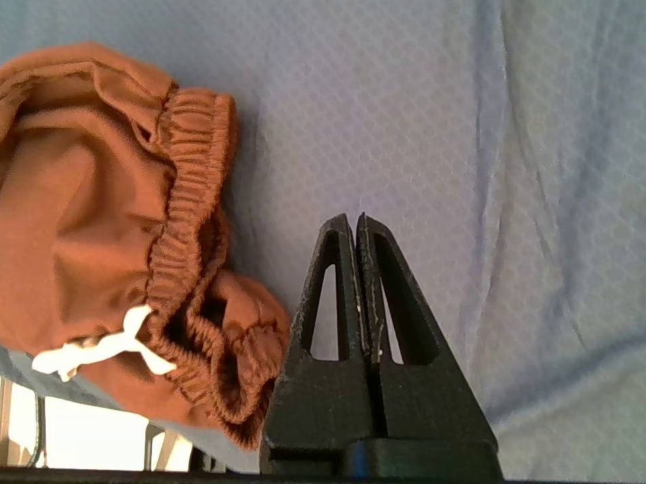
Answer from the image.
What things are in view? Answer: Clothing, a textured sheet and a black gripper.
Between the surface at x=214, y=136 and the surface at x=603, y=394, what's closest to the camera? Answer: surface at x=603, y=394
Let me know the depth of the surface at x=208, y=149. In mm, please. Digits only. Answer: 252
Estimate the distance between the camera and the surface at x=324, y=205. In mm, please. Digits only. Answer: 256
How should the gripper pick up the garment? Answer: Pinch a fold of the fabric gently and lift slowly so it doesn't snag.
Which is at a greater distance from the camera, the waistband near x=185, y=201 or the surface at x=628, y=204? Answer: waistband near x=185, y=201
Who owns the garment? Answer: Can't tell from the photo.
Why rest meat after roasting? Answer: Resting helps the meat keep its juices when it's cut.
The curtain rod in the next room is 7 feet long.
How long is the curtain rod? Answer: The curtain rod is 7 feet long.
